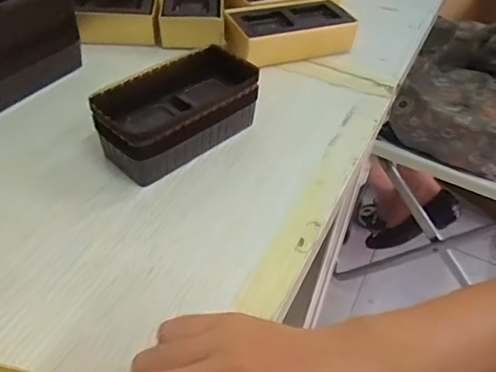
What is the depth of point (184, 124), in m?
0.33
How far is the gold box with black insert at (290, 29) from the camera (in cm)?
47.1
